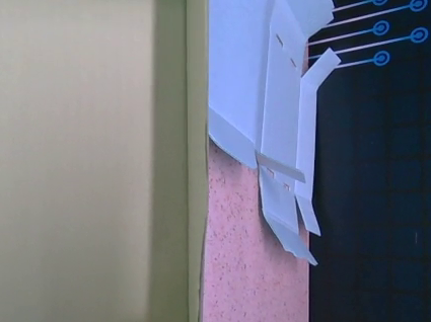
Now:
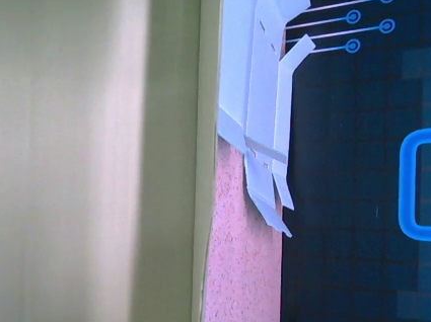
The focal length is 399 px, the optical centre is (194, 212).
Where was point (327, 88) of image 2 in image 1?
[354, 104]
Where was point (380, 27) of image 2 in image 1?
[412, 37]
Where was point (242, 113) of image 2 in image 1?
[255, 130]
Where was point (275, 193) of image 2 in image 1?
[298, 218]
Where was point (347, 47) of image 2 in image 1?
[375, 59]
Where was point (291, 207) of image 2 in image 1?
[317, 232]
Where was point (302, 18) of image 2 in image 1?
[326, 33]
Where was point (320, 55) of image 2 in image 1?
[347, 69]
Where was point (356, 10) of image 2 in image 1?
[384, 21]
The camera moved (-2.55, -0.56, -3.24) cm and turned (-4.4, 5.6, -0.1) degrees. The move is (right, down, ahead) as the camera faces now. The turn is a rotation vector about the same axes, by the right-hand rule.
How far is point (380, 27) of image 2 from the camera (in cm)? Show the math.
Match in image 1: (412, 37)
Lens distortion: small
With the camera's turn undone = (412, 37) rotated by (4.4, -5.6, 0.1) degrees = (371, 9)
Shift in y = 9 − 27 = -18 px
Pixels from centre = 9 − 212 = -203 px
Depth = (focal length × move down − pixels from centre × move ahead) / shift = (399 × (-0.56) − (-203) × (-3.24)) / (-18) = (-223.44 − 657.72) / (-18) = -881.16 / (-18) = 49.0 cm
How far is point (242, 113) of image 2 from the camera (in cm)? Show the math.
Match in image 1: (255, 130)
Lens distortion: small
With the camera's turn undone = (255, 130) rotated by (4.4, -5.6, 0.1) degrees = (216, 99)
Shift in x = 216 − 242 = -26 px
Pixels from centre = 216 − 194 = 22 px
Depth = (focal length × move right − pixels from centre × move ahead) / shift = (399 × (-2.55) − 22 × (-3.24)) / (-26) = (-1017.45 − (-71.28)) / (-26) = -946.17 / (-26) = 36.4 cm
